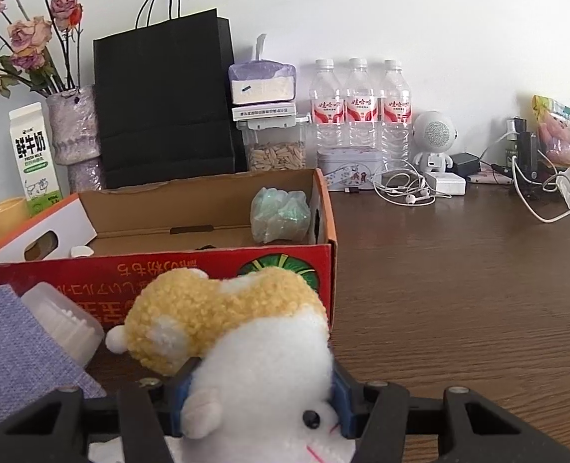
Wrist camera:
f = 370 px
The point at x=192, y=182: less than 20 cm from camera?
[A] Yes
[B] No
[B] No
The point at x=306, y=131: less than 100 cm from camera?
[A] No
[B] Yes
[B] Yes
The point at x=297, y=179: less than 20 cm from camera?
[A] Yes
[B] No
[B] No
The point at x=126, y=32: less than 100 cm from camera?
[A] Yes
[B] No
[A] Yes
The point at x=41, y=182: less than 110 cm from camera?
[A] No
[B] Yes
[B] Yes
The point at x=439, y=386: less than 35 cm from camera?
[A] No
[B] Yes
[B] Yes
